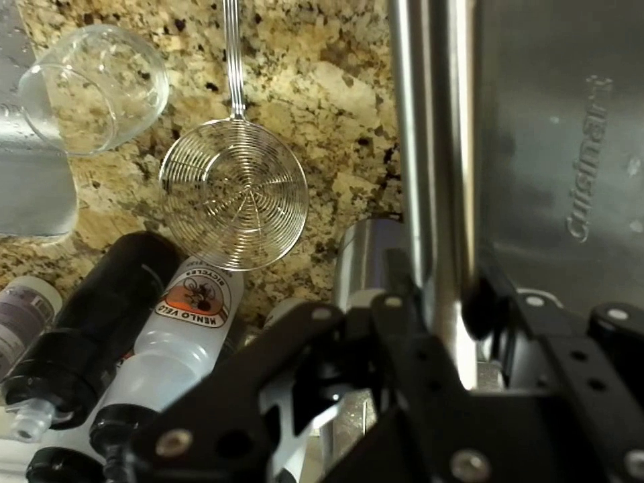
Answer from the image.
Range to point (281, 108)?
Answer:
About 17.5 in.
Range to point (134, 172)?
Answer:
About 20.0 in.
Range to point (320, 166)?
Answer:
About 18.6 in.
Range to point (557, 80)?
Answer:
About 16.5 in.
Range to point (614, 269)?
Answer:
About 20.6 in.
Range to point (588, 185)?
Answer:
About 18.6 in.
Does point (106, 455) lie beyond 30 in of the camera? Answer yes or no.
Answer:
No.
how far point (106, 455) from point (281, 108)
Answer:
About 12.5 in.
